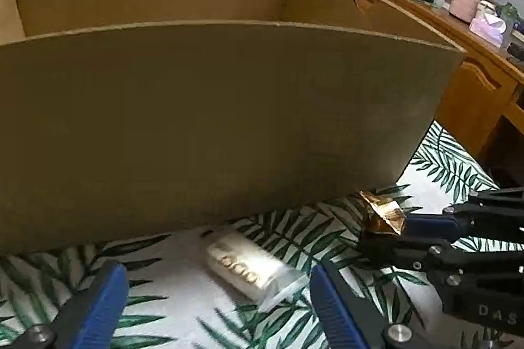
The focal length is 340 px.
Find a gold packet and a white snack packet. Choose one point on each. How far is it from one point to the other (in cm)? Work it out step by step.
Gold packet: pixel (384, 215), depth ≈ 16.9 cm
White snack packet: pixel (242, 267), depth ≈ 16.0 cm
Gap in the image plane ≈ 8.3 cm
Depth gap = 16.9 - 16.0 = 0.9 cm
Distance = sqrt(gap in the image plane^2 + depth gap^2) = sqrt(8.3^2 + 0.9^2) = 8.3 cm
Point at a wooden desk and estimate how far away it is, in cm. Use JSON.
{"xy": [474, 57], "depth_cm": 96.5}
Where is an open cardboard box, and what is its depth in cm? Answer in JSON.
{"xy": [164, 128], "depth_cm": 13.1}
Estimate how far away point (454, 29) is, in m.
1.013
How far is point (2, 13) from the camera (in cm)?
20.8
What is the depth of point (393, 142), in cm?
19.6
